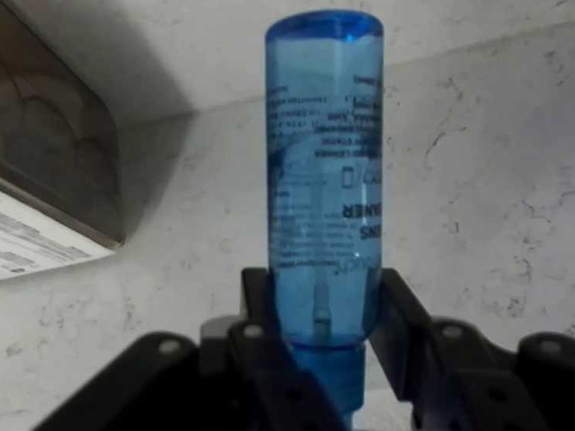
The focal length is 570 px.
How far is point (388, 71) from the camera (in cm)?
28.9
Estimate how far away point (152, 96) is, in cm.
29.3
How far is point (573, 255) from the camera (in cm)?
24.3
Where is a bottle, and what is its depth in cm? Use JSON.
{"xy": [324, 42], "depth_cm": 14.2}
